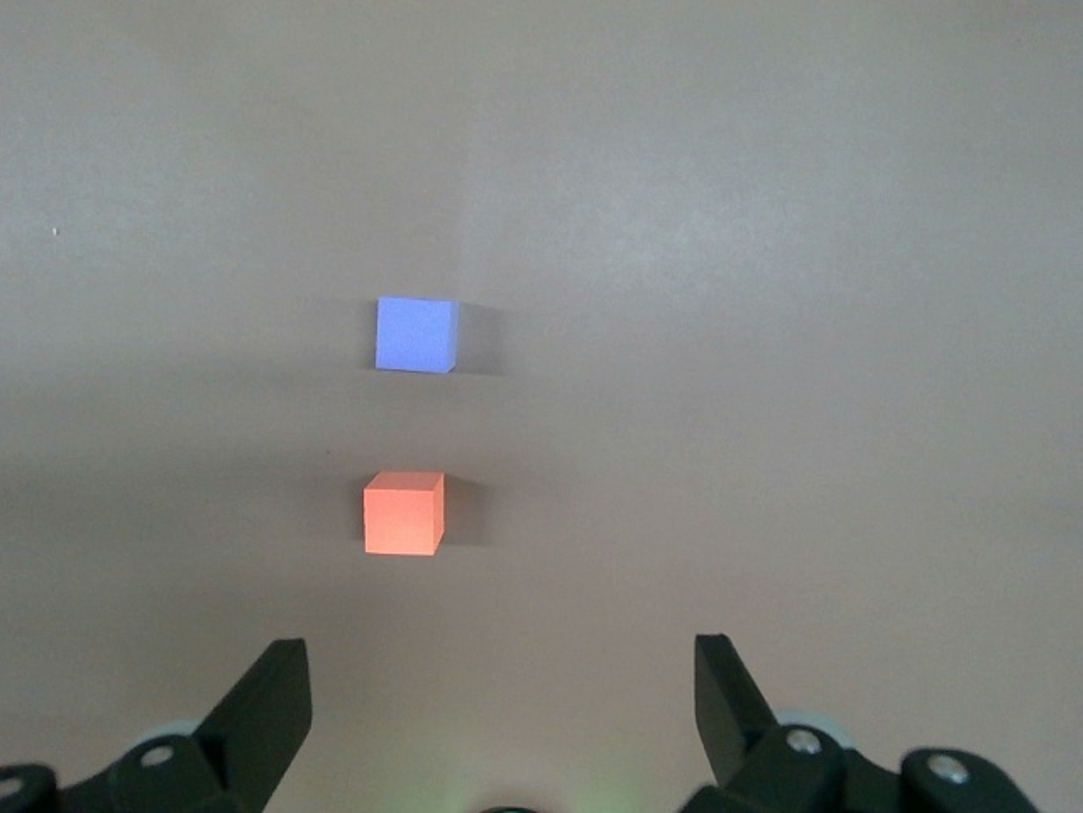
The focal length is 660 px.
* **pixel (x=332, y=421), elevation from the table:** 0 centimeters.
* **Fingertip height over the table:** 46 centimeters.
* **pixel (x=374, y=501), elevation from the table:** 6 centimeters.
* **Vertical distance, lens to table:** 61 centimeters.
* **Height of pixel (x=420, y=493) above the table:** 6 centimeters.
